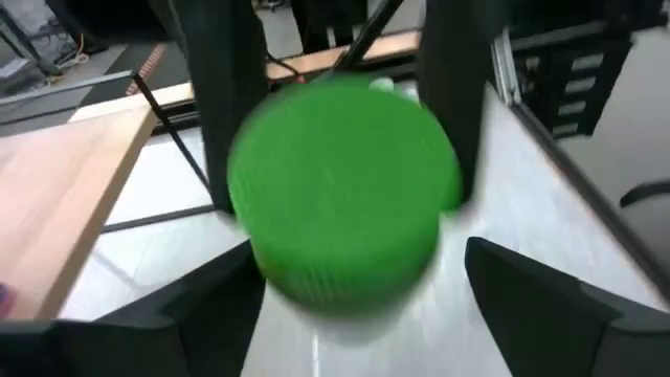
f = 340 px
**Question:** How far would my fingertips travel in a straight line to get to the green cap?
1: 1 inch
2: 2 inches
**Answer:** 2

